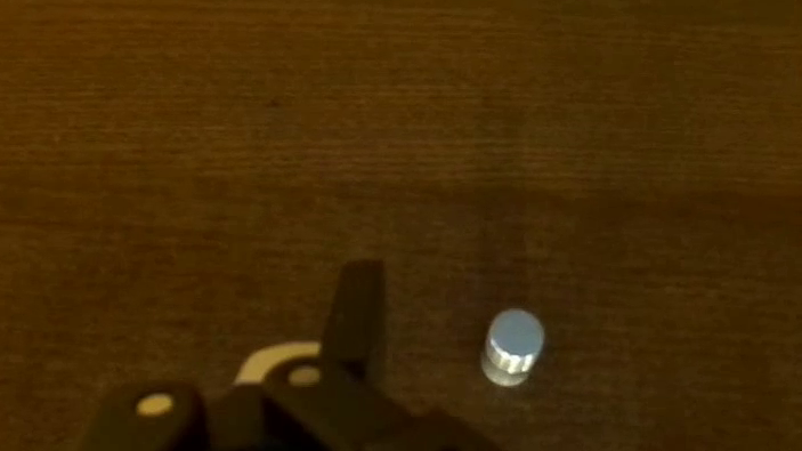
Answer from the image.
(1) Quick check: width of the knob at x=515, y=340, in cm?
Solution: 1.2 centimeters
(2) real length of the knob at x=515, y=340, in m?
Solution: 0.019 meters
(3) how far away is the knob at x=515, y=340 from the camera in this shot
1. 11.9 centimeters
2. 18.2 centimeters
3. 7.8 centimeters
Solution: 2
